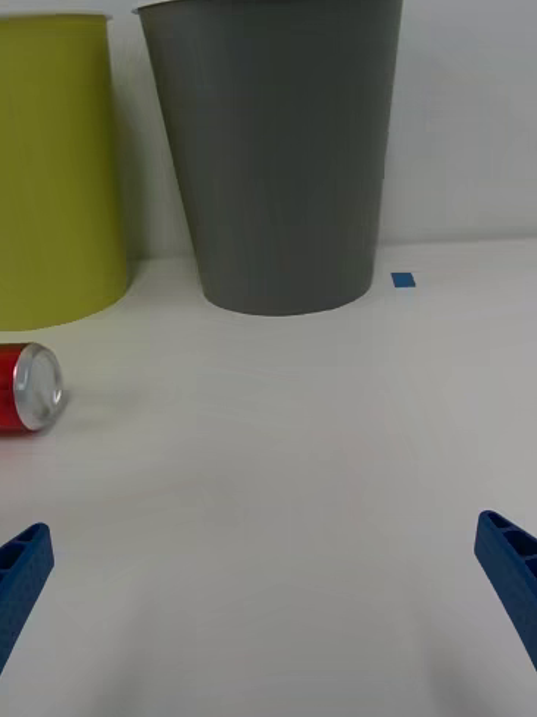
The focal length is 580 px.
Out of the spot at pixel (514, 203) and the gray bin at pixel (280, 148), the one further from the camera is the spot at pixel (514, 203).
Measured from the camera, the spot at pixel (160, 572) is 24.9 cm away.
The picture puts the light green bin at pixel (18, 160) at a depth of 41.9 cm.
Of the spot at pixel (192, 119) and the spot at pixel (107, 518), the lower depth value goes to the spot at pixel (107, 518).
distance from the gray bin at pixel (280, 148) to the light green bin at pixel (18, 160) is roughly 19.2 cm
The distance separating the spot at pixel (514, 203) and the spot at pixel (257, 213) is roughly 31.1 cm.
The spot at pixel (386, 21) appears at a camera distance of 39.1 cm.
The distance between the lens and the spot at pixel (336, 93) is 39.4 cm.
